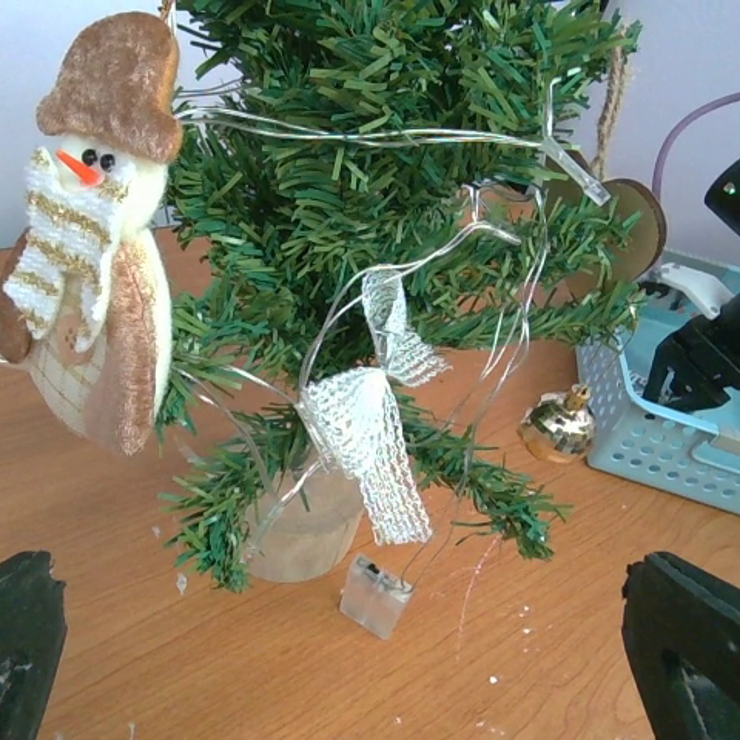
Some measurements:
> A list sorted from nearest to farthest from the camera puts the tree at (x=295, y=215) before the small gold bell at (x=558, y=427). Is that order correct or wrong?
Correct.
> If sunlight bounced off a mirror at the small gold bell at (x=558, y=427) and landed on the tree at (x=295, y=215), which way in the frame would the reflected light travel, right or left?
Left.
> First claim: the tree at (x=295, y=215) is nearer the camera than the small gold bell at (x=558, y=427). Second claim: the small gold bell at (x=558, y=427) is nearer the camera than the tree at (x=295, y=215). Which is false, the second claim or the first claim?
The second claim.
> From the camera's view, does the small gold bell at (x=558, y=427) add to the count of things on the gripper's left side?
No.
